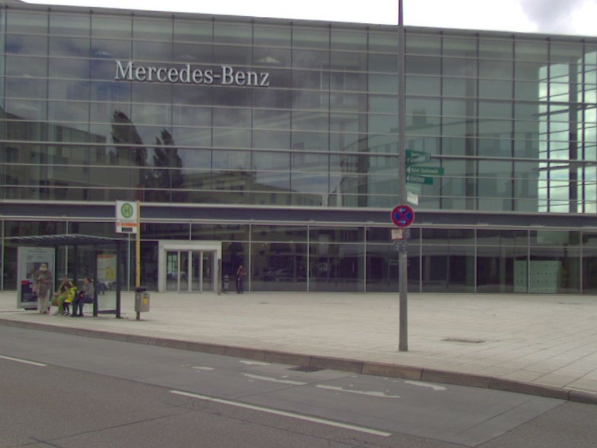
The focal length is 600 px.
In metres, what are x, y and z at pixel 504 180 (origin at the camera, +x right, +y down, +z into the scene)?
(15.91, -3.28, 48.75)

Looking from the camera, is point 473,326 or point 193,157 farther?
point 193,157

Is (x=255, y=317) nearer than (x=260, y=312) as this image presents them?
Yes

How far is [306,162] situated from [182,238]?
875cm

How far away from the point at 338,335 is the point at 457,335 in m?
2.41

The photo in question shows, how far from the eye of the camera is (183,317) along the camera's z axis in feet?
50.3

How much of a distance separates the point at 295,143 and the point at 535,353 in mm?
28453

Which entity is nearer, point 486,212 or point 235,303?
point 235,303

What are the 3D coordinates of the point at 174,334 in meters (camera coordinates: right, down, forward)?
(-2.56, 2.22, 12.16)

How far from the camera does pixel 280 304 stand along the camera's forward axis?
71.7ft

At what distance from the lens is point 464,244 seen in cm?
5948

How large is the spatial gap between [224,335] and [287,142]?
86.0 feet

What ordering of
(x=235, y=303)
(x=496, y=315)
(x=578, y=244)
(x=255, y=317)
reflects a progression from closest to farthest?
1. (x=255, y=317)
2. (x=496, y=315)
3. (x=235, y=303)
4. (x=578, y=244)

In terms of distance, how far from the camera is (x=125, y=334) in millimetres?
12565

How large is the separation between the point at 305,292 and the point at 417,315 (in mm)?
12304

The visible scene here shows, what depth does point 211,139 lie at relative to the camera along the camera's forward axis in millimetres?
35609

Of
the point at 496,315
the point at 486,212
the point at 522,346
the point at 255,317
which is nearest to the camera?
the point at 522,346

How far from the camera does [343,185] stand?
3720cm

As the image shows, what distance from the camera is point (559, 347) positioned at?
10.5 metres

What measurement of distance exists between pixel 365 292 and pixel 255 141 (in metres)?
11.7

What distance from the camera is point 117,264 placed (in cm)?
1796

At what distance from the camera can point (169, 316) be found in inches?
598

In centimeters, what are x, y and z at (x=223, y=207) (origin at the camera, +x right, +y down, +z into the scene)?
(-457, -97, 3597)
